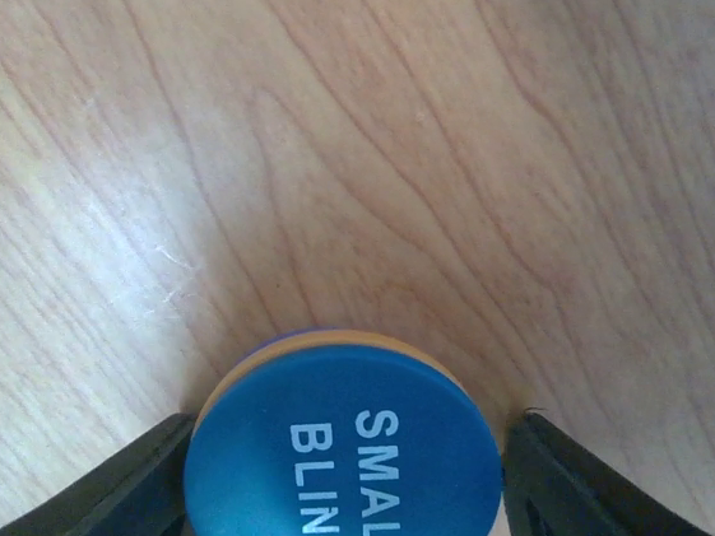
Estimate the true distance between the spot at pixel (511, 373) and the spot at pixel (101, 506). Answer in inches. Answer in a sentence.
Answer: The spot at pixel (511, 373) and the spot at pixel (101, 506) sit about 2.7 inches from each other.
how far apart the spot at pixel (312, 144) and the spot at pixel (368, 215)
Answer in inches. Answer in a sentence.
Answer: The vector from the spot at pixel (312, 144) to the spot at pixel (368, 215) has a length of 0.6 inches.
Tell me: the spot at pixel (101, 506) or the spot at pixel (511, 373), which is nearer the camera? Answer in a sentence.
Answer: Comparing the spot at pixel (101, 506) with the spot at pixel (511, 373), the nearer to the camera is the spot at pixel (101, 506).
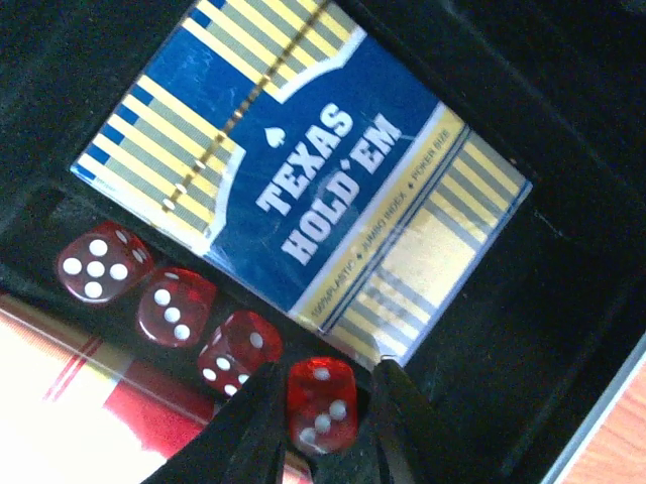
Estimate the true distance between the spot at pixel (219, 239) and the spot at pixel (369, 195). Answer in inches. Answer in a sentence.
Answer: The spot at pixel (219, 239) and the spot at pixel (369, 195) sit about 1.4 inches from each other.
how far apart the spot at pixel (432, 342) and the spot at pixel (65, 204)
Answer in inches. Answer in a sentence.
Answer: The vector from the spot at pixel (432, 342) to the spot at pixel (65, 204) has a length of 4.3 inches.
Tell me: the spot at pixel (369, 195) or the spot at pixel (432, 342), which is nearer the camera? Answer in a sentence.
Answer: Comparing the spot at pixel (369, 195) with the spot at pixel (432, 342), the nearer to the camera is the spot at pixel (369, 195).
